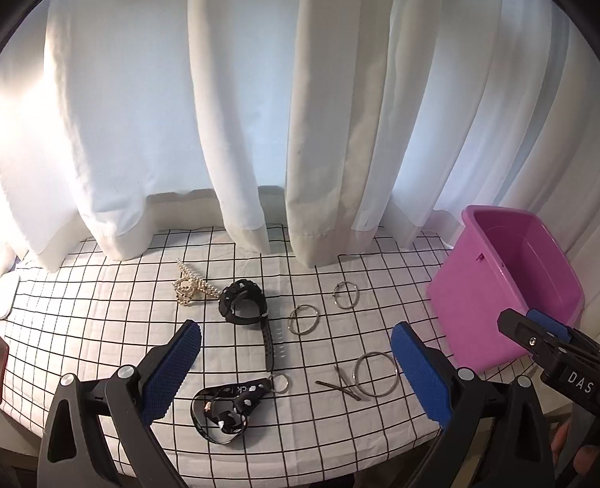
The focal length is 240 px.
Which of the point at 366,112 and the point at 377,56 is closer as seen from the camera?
the point at 377,56

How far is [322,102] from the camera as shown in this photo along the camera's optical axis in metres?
0.235

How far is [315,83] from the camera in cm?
21.6

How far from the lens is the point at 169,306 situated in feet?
1.118

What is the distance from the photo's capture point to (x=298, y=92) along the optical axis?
0.224m

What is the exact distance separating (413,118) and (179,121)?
13.75 inches

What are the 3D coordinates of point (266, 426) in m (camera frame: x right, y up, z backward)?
(-0.042, -0.236, -0.244)

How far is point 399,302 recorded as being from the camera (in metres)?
0.399

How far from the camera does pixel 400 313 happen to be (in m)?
0.384

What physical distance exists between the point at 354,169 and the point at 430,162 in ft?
0.540

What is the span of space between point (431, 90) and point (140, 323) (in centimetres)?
60.8

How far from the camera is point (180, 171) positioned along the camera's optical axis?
0.373 metres

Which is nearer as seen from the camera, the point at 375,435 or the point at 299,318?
the point at 375,435

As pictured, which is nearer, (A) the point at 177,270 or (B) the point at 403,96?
(B) the point at 403,96

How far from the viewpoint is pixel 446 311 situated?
35.5 centimetres

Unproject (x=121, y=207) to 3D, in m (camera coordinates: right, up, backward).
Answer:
(-0.299, 0.066, -0.320)

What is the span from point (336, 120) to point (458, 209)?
0.387 m

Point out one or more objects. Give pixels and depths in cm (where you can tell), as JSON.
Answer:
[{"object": "pink tub", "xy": [504, 291]}, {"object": "checked cloth", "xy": [100, 314], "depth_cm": 30.1}, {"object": "big ring", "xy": [376, 373]}, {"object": "black watch", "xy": [243, 305]}, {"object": "black lanyard", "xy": [225, 408], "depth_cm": 25.1}, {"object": "pearl clip", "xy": [186, 287], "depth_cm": 34.6}]
